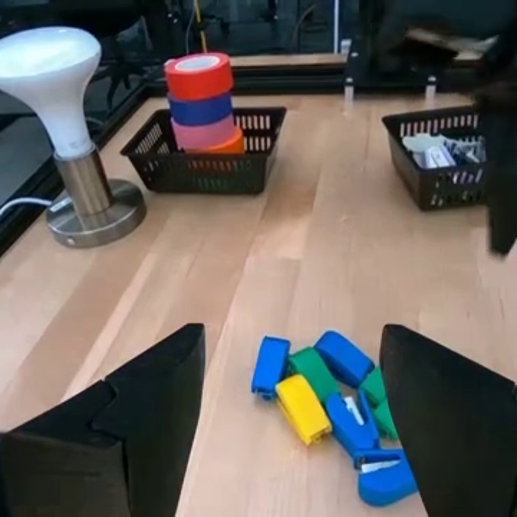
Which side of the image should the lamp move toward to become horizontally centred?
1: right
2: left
1
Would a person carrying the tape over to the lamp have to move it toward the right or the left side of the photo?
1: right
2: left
2
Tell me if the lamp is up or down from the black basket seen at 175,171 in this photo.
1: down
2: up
2
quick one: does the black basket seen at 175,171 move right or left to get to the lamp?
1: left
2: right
1
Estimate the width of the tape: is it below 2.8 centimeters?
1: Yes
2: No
2
